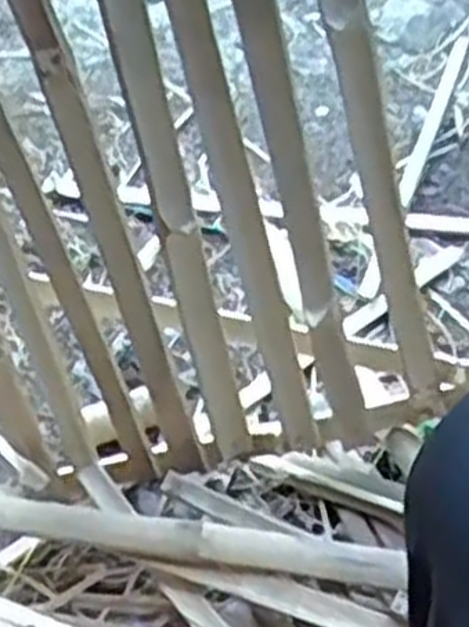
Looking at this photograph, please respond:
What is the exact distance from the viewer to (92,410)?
98.6 cm

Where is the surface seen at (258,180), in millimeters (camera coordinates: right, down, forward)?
(18, -100, 809)

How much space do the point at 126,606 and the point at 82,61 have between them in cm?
46.1

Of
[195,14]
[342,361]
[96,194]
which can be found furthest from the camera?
[342,361]

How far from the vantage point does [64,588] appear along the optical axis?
3.080 ft

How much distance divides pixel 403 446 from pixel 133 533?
0.841ft

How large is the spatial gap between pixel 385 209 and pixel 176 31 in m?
0.21

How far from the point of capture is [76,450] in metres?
0.96

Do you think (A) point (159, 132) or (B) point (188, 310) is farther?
(B) point (188, 310)

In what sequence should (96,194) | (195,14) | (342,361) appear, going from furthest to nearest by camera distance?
(342,361) → (96,194) → (195,14)

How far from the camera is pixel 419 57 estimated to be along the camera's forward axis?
1396mm

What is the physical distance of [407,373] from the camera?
936mm

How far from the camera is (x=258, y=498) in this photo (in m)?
1.01

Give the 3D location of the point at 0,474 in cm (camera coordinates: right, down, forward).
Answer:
(-21.3, 14.7, 99.3)

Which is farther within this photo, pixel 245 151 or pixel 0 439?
pixel 0 439

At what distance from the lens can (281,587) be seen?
0.88 metres

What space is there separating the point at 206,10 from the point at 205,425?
1.241ft

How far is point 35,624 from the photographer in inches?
21.49

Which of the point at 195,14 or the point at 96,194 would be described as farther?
the point at 96,194

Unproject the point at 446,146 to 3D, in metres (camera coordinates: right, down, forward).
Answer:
(0.254, -0.201, 1.284)

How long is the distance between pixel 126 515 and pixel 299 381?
0.18 m

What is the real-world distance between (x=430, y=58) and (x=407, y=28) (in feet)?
0.21

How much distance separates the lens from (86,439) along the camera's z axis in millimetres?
953
